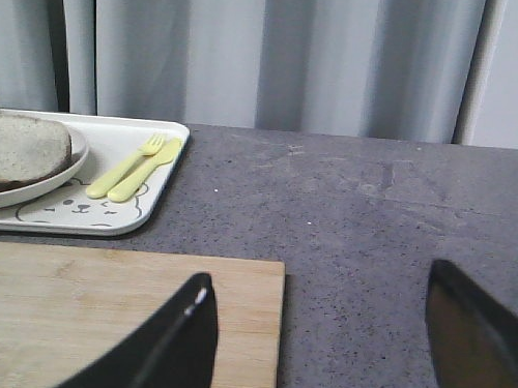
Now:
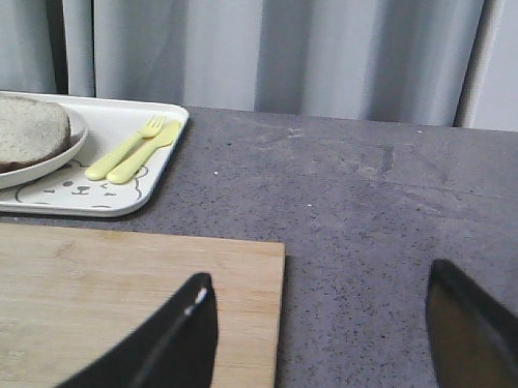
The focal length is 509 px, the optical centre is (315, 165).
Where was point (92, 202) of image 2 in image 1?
[92, 220]
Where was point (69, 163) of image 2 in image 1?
[70, 182]
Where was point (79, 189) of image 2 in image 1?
[79, 208]
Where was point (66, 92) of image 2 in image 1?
[68, 110]
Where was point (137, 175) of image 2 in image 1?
[137, 193]
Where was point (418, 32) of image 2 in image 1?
[416, 50]
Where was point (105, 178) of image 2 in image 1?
[105, 196]
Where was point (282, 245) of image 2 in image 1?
[282, 264]
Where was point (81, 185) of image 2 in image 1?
[81, 203]
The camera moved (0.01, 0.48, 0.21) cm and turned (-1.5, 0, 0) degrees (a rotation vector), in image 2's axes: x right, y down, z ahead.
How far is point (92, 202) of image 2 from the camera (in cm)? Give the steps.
In image 1: (92, 220)
Lens distortion: small
Without the rotation = (92, 220) rotated by (1.5, 0, 0) degrees = (93, 207)
Shift in y = 207 - 202 = 5 px, too small to triangulate
Estimated depth ≈ 49.1 cm
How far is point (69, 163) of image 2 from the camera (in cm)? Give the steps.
In image 1: (70, 182)
Lens distortion: small
Without the rotation = (70, 182) rotated by (1.5, 0, 0) degrees = (70, 169)
Shift in y = 169 - 163 = 6 px, too small to triangulate
Estimated depth ≈ 55.1 cm
